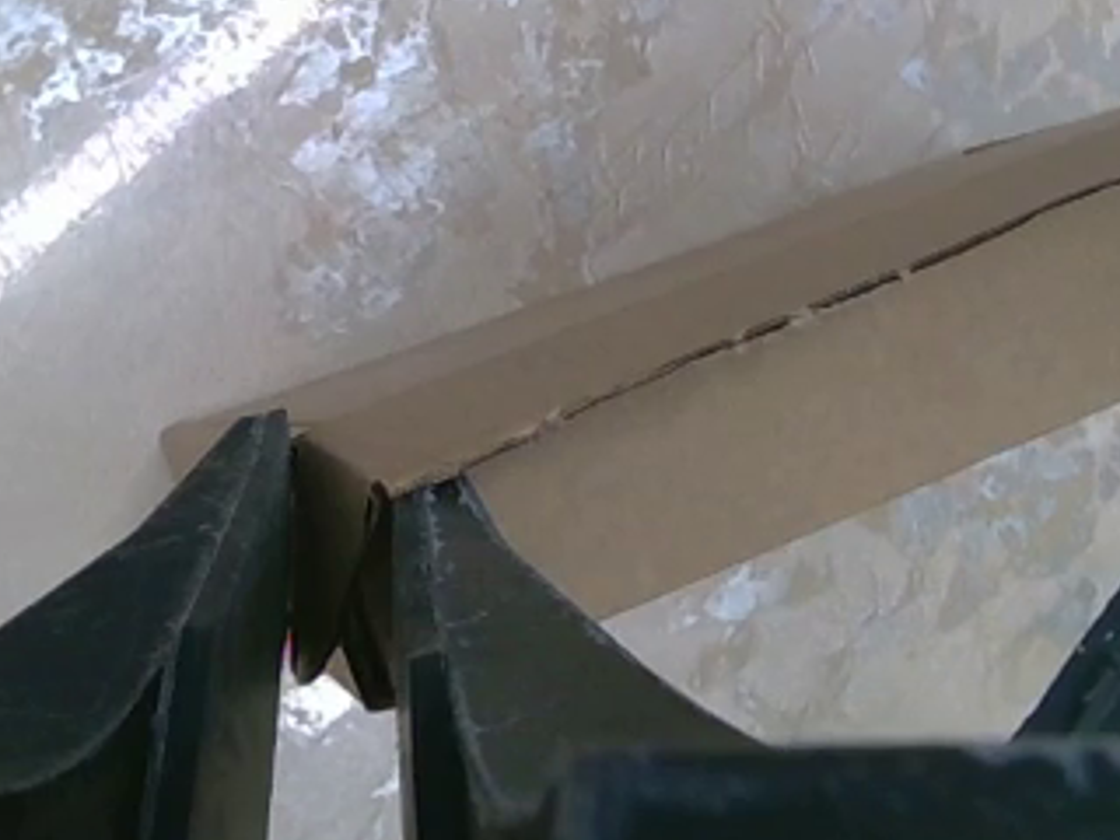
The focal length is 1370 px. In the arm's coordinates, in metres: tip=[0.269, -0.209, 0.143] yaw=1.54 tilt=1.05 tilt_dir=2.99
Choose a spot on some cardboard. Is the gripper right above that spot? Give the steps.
Cardboard: pixel (652, 425)
Going straight down, the gripper lands at: (338, 449)
Error right in the image ≈ 0.033 m
Error up in the image ≈ 0.003 m
Image right, in the arm's axes = (cos(yaw), sin(yaw)) = (cos(1.54), sin(1.54)) = (0.031, 1.000)
Image up, in the arm's axes = (-sin(yaw), cos(yaw)) = (-1.000, 0.031)
Move = error right × image right + error up × image up = 0.033 × (0.031, 1.000) + 0.003 × (-1.000, 0.031) = (-0.002, 0.033) m
Target = tip + move = (0.269, -0.209) + (-0.002, 0.033) = (0.267, -0.176) m
Length of the move = √((-0.002)² + 0.033²) = 0.033 m
Lined up (within 0.02 m)? 0.033 ≥ 0.02, so no
